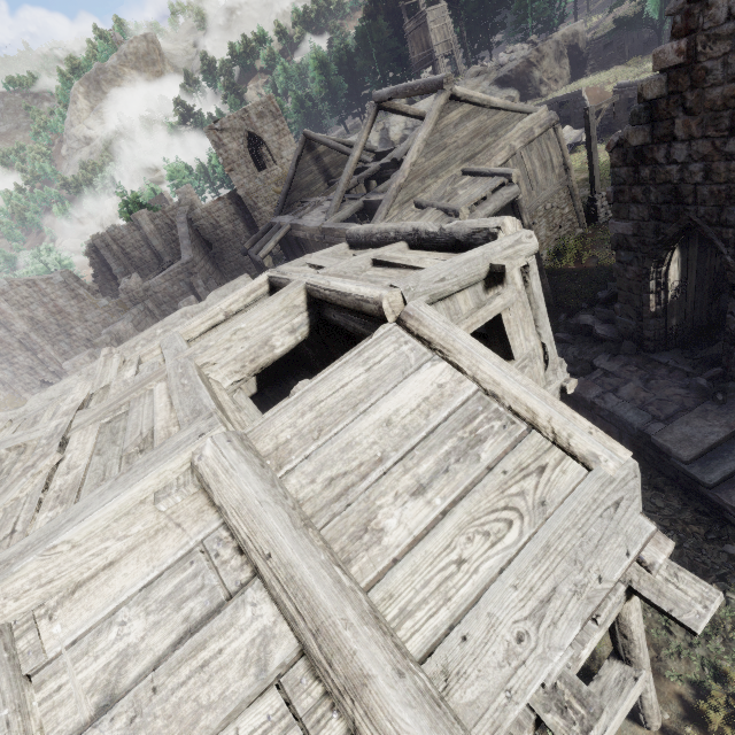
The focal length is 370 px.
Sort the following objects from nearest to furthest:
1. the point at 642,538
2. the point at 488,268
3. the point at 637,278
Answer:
1. the point at 642,538
2. the point at 488,268
3. the point at 637,278

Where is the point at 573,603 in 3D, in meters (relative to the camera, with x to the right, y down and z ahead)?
(1.44, 1.65, 2.57)

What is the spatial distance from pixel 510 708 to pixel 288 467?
7.44ft

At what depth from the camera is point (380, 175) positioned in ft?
71.7

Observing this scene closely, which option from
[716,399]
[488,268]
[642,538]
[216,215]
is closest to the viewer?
[642,538]

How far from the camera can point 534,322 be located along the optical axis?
5.70 m

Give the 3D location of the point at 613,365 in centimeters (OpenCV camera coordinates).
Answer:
(726, -5, 1083)

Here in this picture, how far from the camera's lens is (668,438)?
8477 mm

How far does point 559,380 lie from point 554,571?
4.39m

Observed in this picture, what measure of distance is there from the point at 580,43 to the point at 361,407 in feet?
159

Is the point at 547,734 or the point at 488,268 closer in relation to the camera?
the point at 488,268

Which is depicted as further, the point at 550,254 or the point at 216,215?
the point at 216,215

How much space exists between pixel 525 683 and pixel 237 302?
7208 millimetres

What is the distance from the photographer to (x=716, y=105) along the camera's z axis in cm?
643

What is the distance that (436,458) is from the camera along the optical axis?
325 centimetres

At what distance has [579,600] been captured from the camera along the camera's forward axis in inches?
101

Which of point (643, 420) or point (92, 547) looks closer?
point (92, 547)

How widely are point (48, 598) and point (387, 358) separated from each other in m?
3.49

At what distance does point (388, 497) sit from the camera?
3.11m

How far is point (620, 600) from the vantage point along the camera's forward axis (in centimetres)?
381

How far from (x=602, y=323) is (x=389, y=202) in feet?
26.8

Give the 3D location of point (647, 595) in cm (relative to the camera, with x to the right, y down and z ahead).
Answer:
(278, 227, 366)

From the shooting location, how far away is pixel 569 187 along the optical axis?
1597 cm
